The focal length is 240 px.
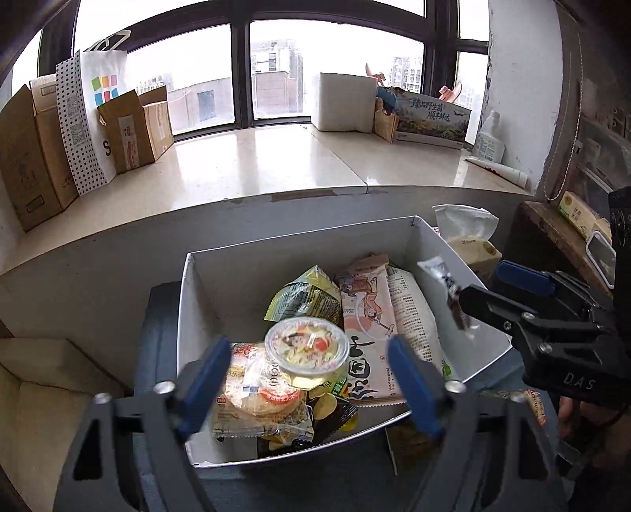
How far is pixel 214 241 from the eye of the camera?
0.336 m

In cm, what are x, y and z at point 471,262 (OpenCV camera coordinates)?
(23.4, -1.5, 29.9)

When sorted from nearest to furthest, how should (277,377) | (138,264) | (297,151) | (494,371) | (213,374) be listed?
1. (213,374)
2. (277,377)
3. (494,371)
4. (138,264)
5. (297,151)

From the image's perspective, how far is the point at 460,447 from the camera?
45mm

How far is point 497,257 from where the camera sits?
1.021 ft

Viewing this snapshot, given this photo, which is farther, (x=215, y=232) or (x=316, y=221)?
(x=316, y=221)

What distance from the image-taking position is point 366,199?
350mm

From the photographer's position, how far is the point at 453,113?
529 mm

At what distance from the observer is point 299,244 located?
0.886 feet

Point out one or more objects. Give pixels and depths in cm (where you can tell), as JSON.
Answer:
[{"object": "wooden shelf", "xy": [552, 236]}, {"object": "blue-grey table", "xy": [158, 355], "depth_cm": 27.1}, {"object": "windowsill", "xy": [256, 166], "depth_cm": 39.4}, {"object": "jelly cup", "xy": [307, 351]}, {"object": "white box", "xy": [205, 292], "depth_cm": 27.4}]

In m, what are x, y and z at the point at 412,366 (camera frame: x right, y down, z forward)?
(0.040, 0.037, 0.085)

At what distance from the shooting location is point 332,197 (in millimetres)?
337

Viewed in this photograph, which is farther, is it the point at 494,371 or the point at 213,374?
the point at 494,371

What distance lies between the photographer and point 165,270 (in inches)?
13.65

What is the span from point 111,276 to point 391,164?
0.556m

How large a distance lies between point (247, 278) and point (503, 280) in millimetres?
268

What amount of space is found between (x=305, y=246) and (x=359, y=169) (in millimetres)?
206

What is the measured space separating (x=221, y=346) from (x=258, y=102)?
843 mm
